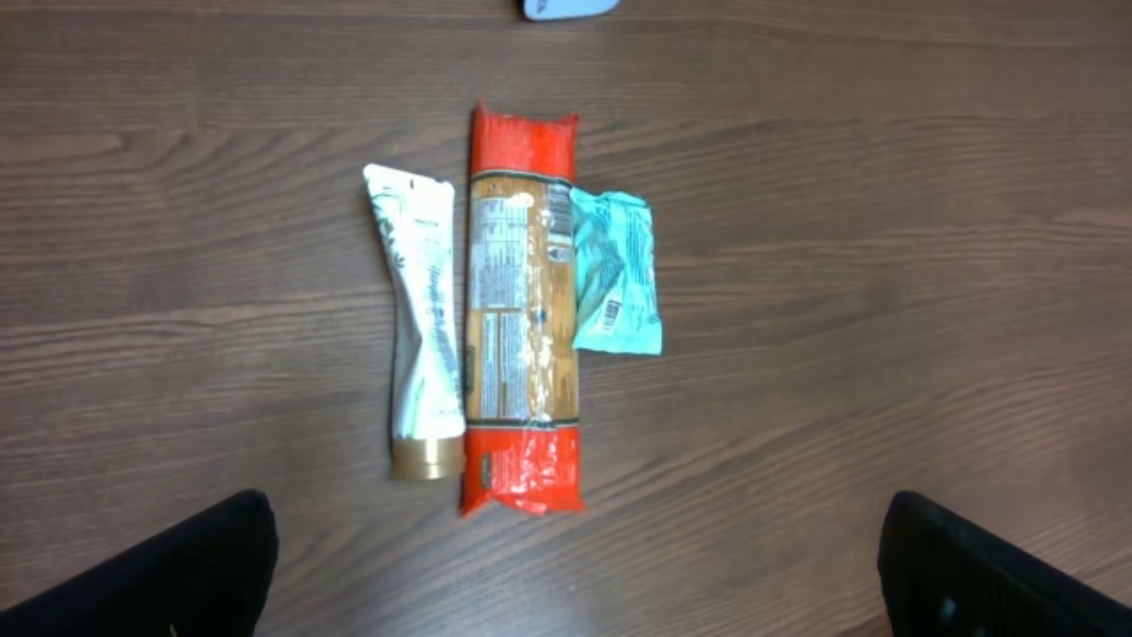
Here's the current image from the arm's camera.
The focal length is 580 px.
Question: Cutting a strip off one side of this photo to lose the tube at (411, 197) but keep the green packet at (619, 315), which side should I cut, left or right?
Answer: Left

Question: If you slide a sheet of paper down over the printed photo from its top edge, which of the tube or the green packet at (619, 315) gets hidden first?
Answer: The tube

Question: To set a cup at the far right of the pair in the image, next to which object should it go, the tube or the green packet at (619, 315)?
Answer: The green packet

